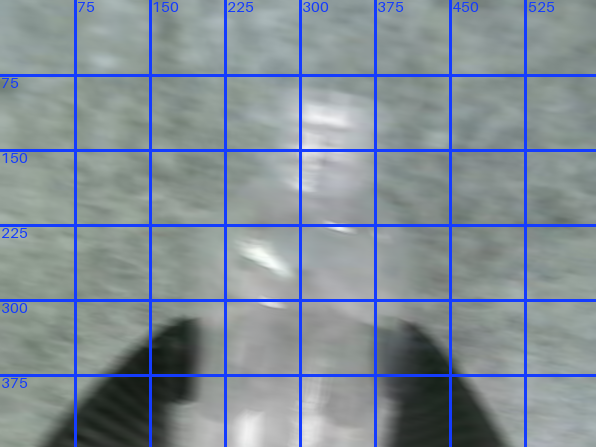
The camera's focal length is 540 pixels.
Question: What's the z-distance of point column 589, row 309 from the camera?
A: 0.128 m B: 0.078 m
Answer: A: 0.128 m

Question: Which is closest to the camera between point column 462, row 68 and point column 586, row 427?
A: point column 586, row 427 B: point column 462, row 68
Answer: B: point column 462, row 68

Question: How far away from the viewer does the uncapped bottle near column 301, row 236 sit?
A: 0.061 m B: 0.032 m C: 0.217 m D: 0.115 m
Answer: D: 0.115 m

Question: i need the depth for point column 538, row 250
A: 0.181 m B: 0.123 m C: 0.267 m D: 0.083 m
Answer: B: 0.123 m

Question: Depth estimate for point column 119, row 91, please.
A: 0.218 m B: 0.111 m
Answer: B: 0.111 m

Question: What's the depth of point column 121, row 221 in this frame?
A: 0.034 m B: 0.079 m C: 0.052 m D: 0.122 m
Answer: D: 0.122 m

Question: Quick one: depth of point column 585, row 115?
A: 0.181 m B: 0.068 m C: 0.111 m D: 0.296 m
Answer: C: 0.111 m

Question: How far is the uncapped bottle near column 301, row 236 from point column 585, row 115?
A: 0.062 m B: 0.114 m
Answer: A: 0.062 m

